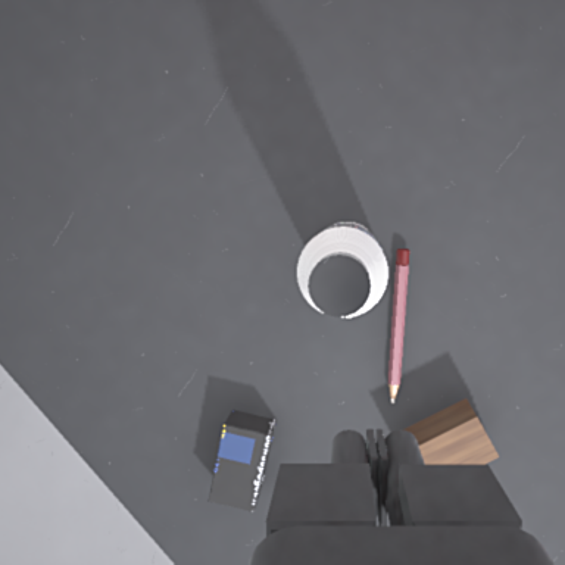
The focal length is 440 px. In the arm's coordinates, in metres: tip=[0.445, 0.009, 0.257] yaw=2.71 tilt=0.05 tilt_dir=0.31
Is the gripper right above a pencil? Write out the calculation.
Pencil: at (398, 320)
Spot straight below the gripper: (363, 301)
Error right in the image ≈ 0.026 m
Error up in the image ≈ -0.012 m
Image right, in the arm's axes = (cos(yaw), sin(yaw)) = (cos(2.71), sin(2.71)) = (-0.908, 0.418)
Image up, in the arm's axes = (-sin(yaw), cos(yaw)) = (-0.418, -0.908)
Move = error right × image right + error up × image up = 0.026 × (-0.908, 0.418) + (-0.012) × (-0.418, -0.908) = (-0.019, 0.022) m
New position = tip + move = (0.445, 0.009) + (-0.019, 0.022) = (0.426, 0.031) m
Distance to move = √((-0.019)² + 0.022²) = 0.029 m
Lined up (within 0.02 m)? 0.029 ≥ 0.02, so no
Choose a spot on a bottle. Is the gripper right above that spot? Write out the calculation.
Bottle: at (343, 272)
Spot straight below the gripper: (363, 301)
Error right in the image ≈ -0.012 m
Error up in the image ≈ 0.042 m
Image right, in the arm's axes = (cos(yaw), sin(yaw)) = (cos(2.71), sin(2.71)) = (-0.908, 0.418)
Image up, in the arm's axes = (-sin(yaw), cos(yaw)) = (-0.418, -0.908)
Move = error right × image right + error up × image up = -0.012 × (-0.908, 0.418) + 0.042 × (-0.418, -0.908) = (-0.007, -0.043) m
New position = tip + move = (0.445, 0.009) + (-0.007, -0.043) = (0.438, -0.034) m
Distance to move = √((-0.007)² + (-0.043)²) = 0.044 m
Lined up (within 0.02 m)? 0.044 ≥ 0.02, so no
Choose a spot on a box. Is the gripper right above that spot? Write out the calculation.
Box: at (242, 459)
Spot straight below the gripper: (363, 301)
Error right in the image ≈ -0.094 m
Error up in the image ≈ -0.120 m
Image right, in the arm's axes = (cos(yaw), sin(yaw)) = (cos(2.71), sin(2.71)) = (-0.908, 0.418)
Image up, in the arm's axes = (-sin(yaw), cos(yaw)) = (-0.418, -0.908)
Move = error right × image right + error up × image up = -0.094 × (-0.908, 0.418) + (-0.120) × (-0.418, -0.908) = (0.136, 0.070) m
New position = tip + move = (0.445, 0.009) + (0.136, 0.070) = (0.581, 0.079) m
Distance to move = √(0.136² + 0.070²) = 0.153 m
Lined up (within 0.02 m)? 0.153 ≥ 0.02, so no
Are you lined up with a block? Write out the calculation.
Block: at (453, 437)
Spot straight below the gripper: (363, 301)
Error right in the image ≈ 0.066 m
Error up in the image ≈ -0.096 m
Image right, in the arm's axes = (cos(yaw), sin(yaw)) = (cos(2.71), sin(2.71)) = (-0.908, 0.418)
Image up, in the arm's axes = (-sin(yaw), cos(yaw)) = (-0.418, -0.908)
Move = error right × image right + error up × image up = 0.066 × (-0.908, 0.418) + (-0.096) × (-0.418, -0.908) = (-0.020, 0.115) m
New position = tip + move = (0.445, 0.009) + (-0.020, 0.115) = (0.425, 0.124) m
Distance to move = √((-0.020)² + 0.115²) = 0.117 m
Lined up (within 0.02 m)? 0.117 ≥ 0.02, so no
